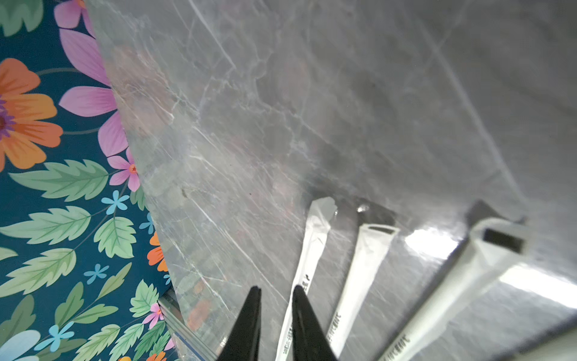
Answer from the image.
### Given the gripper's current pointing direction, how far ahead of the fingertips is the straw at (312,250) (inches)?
1.1 inches

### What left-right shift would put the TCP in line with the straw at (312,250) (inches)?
0.8 inches to the right

